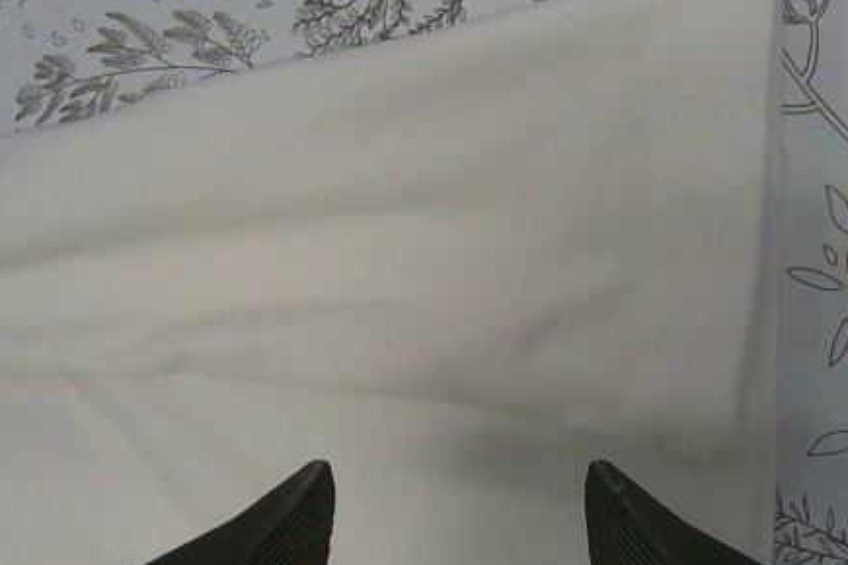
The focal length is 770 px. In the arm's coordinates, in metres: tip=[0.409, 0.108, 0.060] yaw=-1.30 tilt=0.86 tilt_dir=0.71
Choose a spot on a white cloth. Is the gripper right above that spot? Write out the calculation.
White cloth: at (488, 217)
Where the gripper would land: (542, 439)
Offset right in the picture ≈ -0.014 m
Offset up in the picture ≈ 0.055 m
Picture right, in the arm's axes = (cos(yaw), sin(yaw)) = (cos(-1.30), sin(-1.30)) = (0.267, -0.964)
Picture up, in the arm's axes = (-sin(yaw), cos(yaw)) = (0.964, 0.267)
Move = offset right × picture right + offset up × picture up = -0.014 × (0.267, -0.964) + 0.055 × (0.964, 0.267) = (0.049, 0.028) m
New position = tip + move = (0.409, 0.108) + (0.049, 0.028) = (0.458, 0.136) m
Distance to move = √(0.049² + 0.028²) = 0.056 m
Lined up (within 0.02 m)? 0.056 ≥ 0.02, so no
